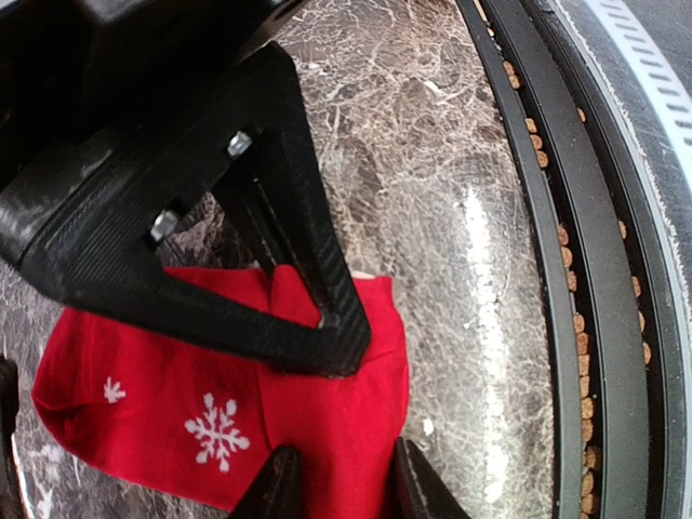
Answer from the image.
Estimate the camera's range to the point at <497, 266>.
11.6 centimeters
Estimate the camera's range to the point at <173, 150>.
5.3 centimeters
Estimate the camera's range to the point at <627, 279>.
10.7 centimeters
